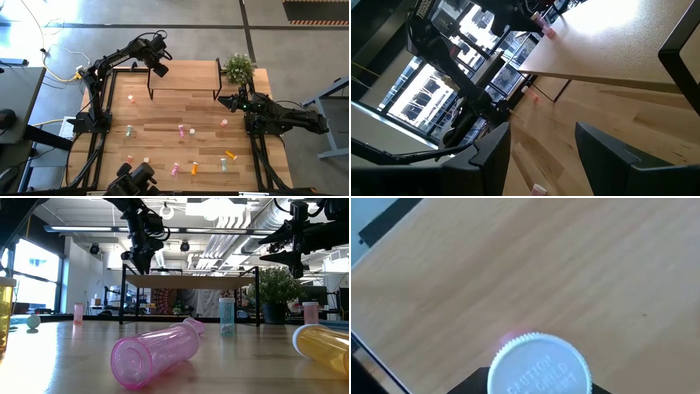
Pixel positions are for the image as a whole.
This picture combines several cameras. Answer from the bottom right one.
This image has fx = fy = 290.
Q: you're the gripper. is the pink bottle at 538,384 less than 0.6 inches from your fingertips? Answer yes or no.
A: No.
